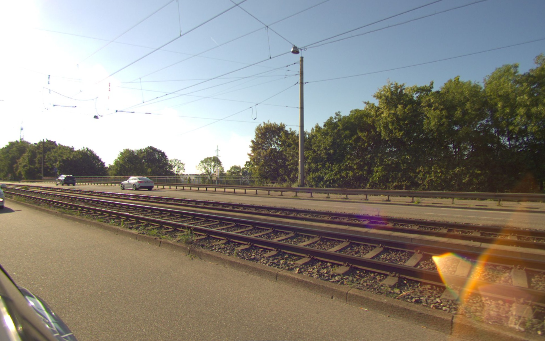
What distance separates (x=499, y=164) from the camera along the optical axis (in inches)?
702

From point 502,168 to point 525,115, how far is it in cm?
330

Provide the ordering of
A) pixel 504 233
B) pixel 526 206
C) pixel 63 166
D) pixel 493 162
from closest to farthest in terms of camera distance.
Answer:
pixel 504 233, pixel 526 206, pixel 493 162, pixel 63 166

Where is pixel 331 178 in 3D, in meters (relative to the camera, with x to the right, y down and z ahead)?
(5.33, 0.68, 23.68)

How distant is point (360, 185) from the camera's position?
22.2 m

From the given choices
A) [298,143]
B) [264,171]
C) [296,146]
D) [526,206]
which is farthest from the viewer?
[264,171]

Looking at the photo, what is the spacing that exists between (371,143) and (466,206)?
8345 millimetres

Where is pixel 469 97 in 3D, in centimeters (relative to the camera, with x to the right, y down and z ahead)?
(1389, -483, 1958)

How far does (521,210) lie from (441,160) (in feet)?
24.6

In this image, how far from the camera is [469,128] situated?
18236mm

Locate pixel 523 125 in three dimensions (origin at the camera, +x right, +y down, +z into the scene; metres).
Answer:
(15.26, -2.56, 16.92)

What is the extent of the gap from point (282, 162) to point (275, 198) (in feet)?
28.2

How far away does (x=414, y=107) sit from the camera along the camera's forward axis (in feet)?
70.5

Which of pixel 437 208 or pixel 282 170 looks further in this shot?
pixel 282 170

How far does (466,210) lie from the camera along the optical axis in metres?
13.9

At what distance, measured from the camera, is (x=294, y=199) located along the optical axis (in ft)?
67.1

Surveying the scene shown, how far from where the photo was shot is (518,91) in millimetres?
17878

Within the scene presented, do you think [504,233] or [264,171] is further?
[264,171]

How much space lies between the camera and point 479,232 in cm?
681

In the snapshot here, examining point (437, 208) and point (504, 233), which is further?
point (437, 208)

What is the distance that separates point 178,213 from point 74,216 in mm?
3375

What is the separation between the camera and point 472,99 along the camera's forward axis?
64.1ft

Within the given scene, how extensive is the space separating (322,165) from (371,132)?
15.7ft
